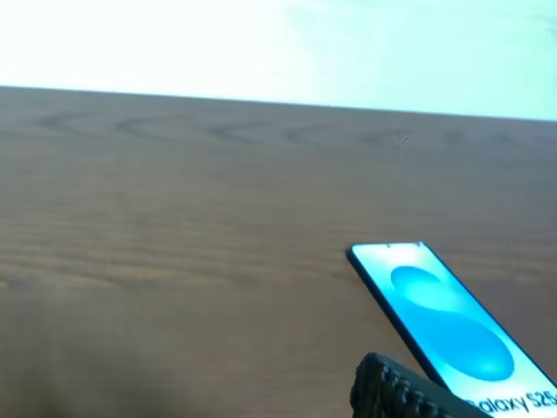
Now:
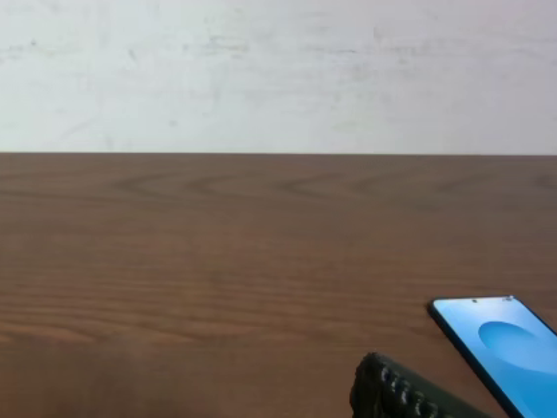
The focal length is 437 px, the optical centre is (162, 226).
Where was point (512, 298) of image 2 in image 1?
[421, 244]
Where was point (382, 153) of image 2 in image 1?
[312, 104]
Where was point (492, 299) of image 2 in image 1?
[404, 245]
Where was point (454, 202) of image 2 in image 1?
[375, 155]
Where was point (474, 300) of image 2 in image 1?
[388, 246]
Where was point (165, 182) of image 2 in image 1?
[92, 122]
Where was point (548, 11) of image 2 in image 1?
out of view
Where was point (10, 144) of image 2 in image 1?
out of view
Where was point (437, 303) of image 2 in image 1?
[355, 248]
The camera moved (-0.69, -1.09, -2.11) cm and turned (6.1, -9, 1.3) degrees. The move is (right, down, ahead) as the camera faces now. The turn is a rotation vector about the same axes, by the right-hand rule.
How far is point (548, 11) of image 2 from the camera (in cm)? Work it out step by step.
In image 1: out of view, so can't triangulate
Depth by eye ~ 53.0 cm
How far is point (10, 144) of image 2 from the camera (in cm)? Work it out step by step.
In image 1: out of view, so can't triangulate
Depth by eye ~ 61.2 cm
